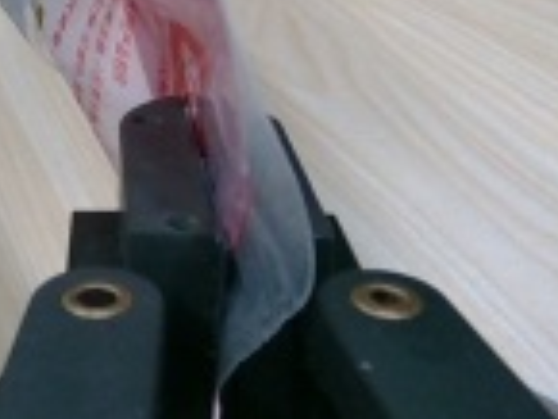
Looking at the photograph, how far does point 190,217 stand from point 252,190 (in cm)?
1.0

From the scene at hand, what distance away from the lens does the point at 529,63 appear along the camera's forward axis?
38.8cm

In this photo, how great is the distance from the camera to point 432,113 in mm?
374

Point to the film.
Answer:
(232,213)

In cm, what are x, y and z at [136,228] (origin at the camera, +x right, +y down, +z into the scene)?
(-1.4, 0.2, 8.1)

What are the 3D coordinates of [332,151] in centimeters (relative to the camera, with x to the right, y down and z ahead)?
(2.2, -2.5, 36.7)

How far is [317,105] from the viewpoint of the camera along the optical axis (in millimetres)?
388

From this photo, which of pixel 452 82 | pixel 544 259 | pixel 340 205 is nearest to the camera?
pixel 544 259

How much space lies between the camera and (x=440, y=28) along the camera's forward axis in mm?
413

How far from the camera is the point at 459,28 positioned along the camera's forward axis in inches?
16.18

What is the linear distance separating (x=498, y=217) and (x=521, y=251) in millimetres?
17

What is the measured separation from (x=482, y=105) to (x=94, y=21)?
278 millimetres

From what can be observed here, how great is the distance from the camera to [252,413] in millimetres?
88

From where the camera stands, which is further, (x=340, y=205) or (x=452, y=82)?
(x=452, y=82)

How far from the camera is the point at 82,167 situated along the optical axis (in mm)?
379

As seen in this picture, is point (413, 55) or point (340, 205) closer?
point (340, 205)

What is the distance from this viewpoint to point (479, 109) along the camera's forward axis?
372mm

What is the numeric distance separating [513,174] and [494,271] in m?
0.048
